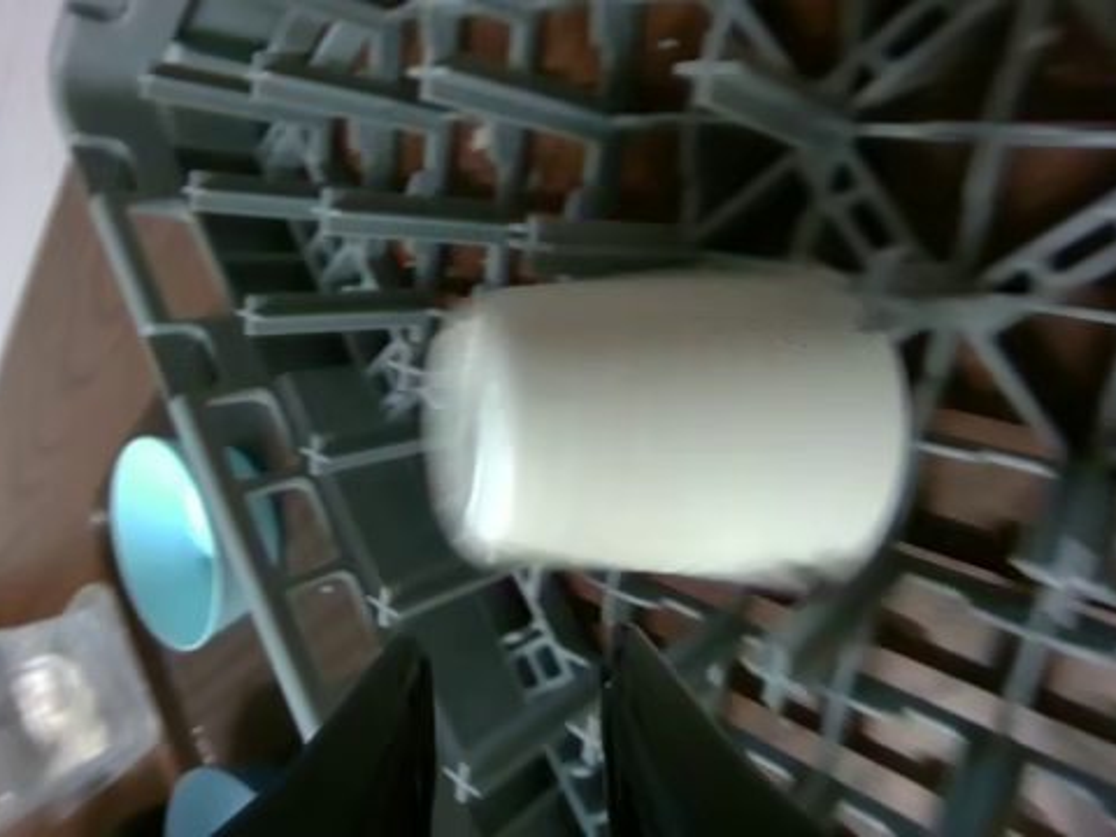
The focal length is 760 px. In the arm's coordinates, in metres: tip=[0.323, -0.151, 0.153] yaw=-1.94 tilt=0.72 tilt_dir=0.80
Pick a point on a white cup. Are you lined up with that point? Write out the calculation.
White cup: pixel (673, 419)
Going straight down, the gripper lands at: (747, 535)
Error right in the picture ≈ -0.012 m
Error up in the picture ≈ 0.024 m
Picture right, in the arm's axes = (cos(yaw), sin(yaw)) = (cos(-1.94), sin(-1.94)) = (-0.361, -0.933)
Picture up, in the arm's axes = (-sin(yaw), cos(yaw)) = (0.933, -0.361)
Move = error right × picture right + error up × picture up = -0.012 × (-0.361, -0.933) + 0.024 × (0.933, -0.361) = (0.027, 0.003) m
Goal = tip + move = (0.323, -0.151) + (0.027, 0.003) = (0.350, -0.148) m
Distance to move = √(0.027² + 0.003²) = 0.027 m
Lined up (within 0.02 m)? 0.027 ≥ 0.02, so no
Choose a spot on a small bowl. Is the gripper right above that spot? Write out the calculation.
Small bowl: pixel (163, 547)
Going straight down, the gripper lands at: (747, 535)
Error right in the picture ≈ -0.387 m
Error up in the picture ≈ -0.109 m
Picture right, in the arm's axes = (cos(yaw), sin(yaw)) = (cos(-1.94), sin(-1.94)) = (-0.361, -0.933)
Picture up, in the arm's axes = (-sin(yaw), cos(yaw)) = (0.933, -0.361)
Move = error right × picture right + error up × picture up = -0.387 × (-0.361, -0.933) + (-0.109) × (0.933, -0.361) = (0.038, 0.400) m
Goal = tip + move = (0.323, -0.151) + (0.038, 0.400) = (0.361, 0.249) m
Distance to move = √(0.038² + 0.400²) = 0.402 m
Lined up (within 0.02 m)? 0.402 ≥ 0.02, so no
